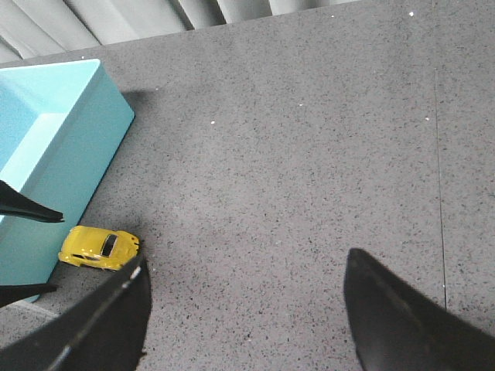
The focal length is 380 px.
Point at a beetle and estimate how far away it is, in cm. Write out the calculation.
Pixel: (99, 247)
Edge pixels: (62, 244), (139, 253)
Apparent span = sqrt((139 - 62)^2 + (253 - 244)^2) = 78 px
Physical span ≈ 9.6 cm
Depth = focal length * physical span / apparent span = 380 * 9.6 / 78 = 46.8 cm
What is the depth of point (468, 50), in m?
0.450
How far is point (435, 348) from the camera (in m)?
0.065
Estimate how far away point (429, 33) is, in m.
0.485
